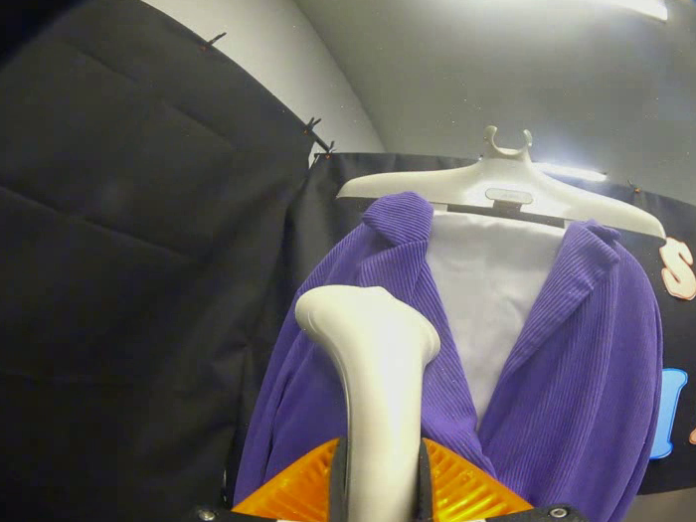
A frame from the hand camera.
(1) So is pixel <395, 141> further from the camera than 6.7 m, would you say? True or false?
Solution: false
(2) I'm trying to tell which is farther from the camera, pixel <169, 312> or pixel <546, 87>.
Solution: pixel <546, 87>
(3) what depth is pixel <380, 128> at
Solution: 3.11 m
(4) Pixel <302, 155> is how far from the camera?
Solution: 1.21 m
(5) Checking: how far is pixel <226, 296> from my camera right now?
Solution: 0.79 m
(6) Distance of pixel <459, 394> from the lens?
Solution: 0.20 m
